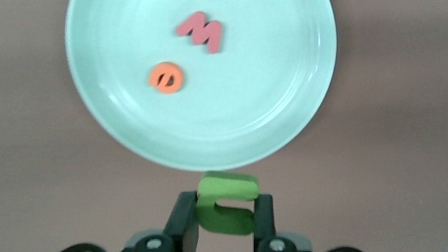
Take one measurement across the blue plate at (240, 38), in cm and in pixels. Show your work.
True size ≈ 19.7 cm
Edge pixels: (66, 38), (335, 38)
Apparent size = 335 - 66 = 269 px
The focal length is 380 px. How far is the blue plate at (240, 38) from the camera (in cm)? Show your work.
Distance = focal length * true size / apparent size = 380 * 19.7 / 269 = 27.8 cm
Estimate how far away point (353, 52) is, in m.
0.308
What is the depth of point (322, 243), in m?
0.357
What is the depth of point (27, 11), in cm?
29.9
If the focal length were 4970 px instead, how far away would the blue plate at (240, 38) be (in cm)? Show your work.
Distance = focal length * true size / apparent size = 4970 * 19.7 / 269 = 364.0 cm
